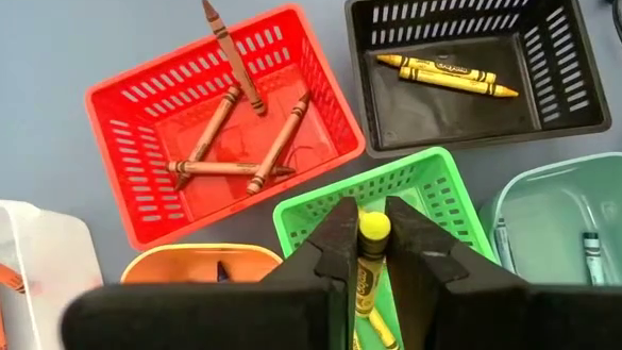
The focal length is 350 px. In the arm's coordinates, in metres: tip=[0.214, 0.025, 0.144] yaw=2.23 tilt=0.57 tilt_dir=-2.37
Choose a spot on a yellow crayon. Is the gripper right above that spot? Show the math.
Yellow crayon: pixel (371, 260)
Where the gripper would land: (365, 223)
Gap right in the image ≈ 0.000 m
Gap up in the image ≈ -0.013 m
Image right, in the arm's axes = (cos(yaw), sin(yaw)) = (cos(2.23), sin(2.23)) = (-0.612, 0.790)
Image up, in the arm's axes = (-sin(yaw), cos(yaw)) = (-0.790, -0.612)
Move = gap right × image right + gap up × image up = 0.000 × (-0.612, 0.790) + (-0.013) × (-0.790, -0.612) = (0.010, 0.008) m
Goal = tip + move = (0.214, 0.025) + (0.010, 0.008) = (0.224, 0.033) m
Length of the move = √(0.010² + 0.008²) = 0.013 m
Lined up (within 0.02 m)? 0.013 < 0.02, so yes
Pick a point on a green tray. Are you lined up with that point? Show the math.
Green tray: pixel (318, 206)
Where the gripper would land: (365, 223)
Gap right in the image ≈ -0.030 m
Gap up in the image ≈ 0.010 m
Image right, in the arm's axes = (cos(yaw), sin(yaw)) = (cos(2.23), sin(2.23)) = (-0.612, 0.790)
Image up, in the arm's axes = (-sin(yaw), cos(yaw)) = (-0.790, -0.612)
Move = gap right × image right + gap up × image up = -0.030 × (-0.612, 0.790) + 0.010 × (-0.790, -0.612) = (0.010, -0.030) m
Goal = tip + move = (0.214, 0.025) + (0.010, -0.030) = (0.224, -0.005) m
Length of the move = √(0.010² + (-0.030)²) = 0.032 m
Lined up (within 0.02 m)? 0.032 ≥ 0.02, so no
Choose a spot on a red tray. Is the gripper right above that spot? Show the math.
Red tray: pixel (117, 127)
Where the gripper would land: (365, 223)
Gap right in the image ≈ -0.165 m
Gap up in the image ≈ 0.061 m
Image right, in the arm's axes = (cos(yaw), sin(yaw)) = (cos(2.23), sin(2.23)) = (-0.612, 0.790)
Image up, in the arm's axes = (-sin(yaw), cos(yaw)) = (-0.790, -0.612)
Move = gap right × image right + gap up × image up = -0.165 × (-0.612, 0.790) + 0.061 × (-0.790, -0.612) = (0.053, -0.168) m
Goal = tip + move = (0.214, 0.025) + (0.053, -0.168) = (0.267, -0.143) m
Length of the move = √(0.053² + (-0.168)²) = 0.176 m
Lined up (within 0.02 m)? 0.176 ≥ 0.02, so no
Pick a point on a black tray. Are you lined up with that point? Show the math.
Black tray: pixel (581, 84)
Where the gripper would land: (365, 223)
Gap right in the image ≈ 0.144 m
Gap up in the image ≈ 0.090 m
Image right, in the arm's axes = (cos(yaw), sin(yaw)) = (cos(2.23), sin(2.23)) = (-0.612, 0.790)
Image up, in the arm's axes = (-sin(yaw), cos(yaw)) = (-0.790, -0.612)
Move = gap right × image right + gap up × image up = 0.144 × (-0.612, 0.790) + 0.090 × (-0.790, -0.612) = (-0.159, 0.059) m
Goal = tip + move = (0.214, 0.025) + (-0.159, 0.059) = (0.055, 0.084) m
Length of the move = √((-0.159)² + 0.059²) = 0.170 m
Lined up (within 0.02 m)? 0.170 ≥ 0.02, so no
